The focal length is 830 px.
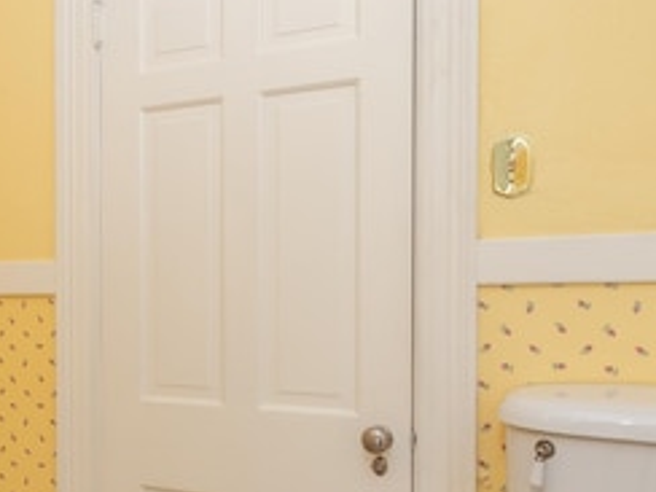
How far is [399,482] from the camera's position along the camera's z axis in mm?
1711

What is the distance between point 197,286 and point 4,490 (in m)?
0.76

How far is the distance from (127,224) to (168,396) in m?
0.42

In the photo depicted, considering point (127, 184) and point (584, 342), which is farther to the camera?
point (127, 184)

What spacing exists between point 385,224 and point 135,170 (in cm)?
60

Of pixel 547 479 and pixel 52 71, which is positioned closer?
pixel 547 479

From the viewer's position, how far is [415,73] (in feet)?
5.78

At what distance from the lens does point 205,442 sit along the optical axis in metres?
1.84

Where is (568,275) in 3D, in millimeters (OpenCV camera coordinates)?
(414, 63, 1653)

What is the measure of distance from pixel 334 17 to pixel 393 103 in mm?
231

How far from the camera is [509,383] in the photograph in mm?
1672

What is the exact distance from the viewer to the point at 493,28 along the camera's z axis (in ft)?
5.69

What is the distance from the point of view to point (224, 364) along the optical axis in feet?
6.06

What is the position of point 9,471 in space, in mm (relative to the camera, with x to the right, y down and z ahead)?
(-811, 581, 1972)

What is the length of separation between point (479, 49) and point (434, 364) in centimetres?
60

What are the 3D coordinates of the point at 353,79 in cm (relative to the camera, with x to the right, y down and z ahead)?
(4, -33, 179)

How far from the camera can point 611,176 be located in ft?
5.46

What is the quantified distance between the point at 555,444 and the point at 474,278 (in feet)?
1.20

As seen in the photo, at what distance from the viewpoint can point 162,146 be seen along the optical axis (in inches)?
75.8

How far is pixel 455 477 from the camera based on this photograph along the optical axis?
167 cm

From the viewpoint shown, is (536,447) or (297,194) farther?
(297,194)
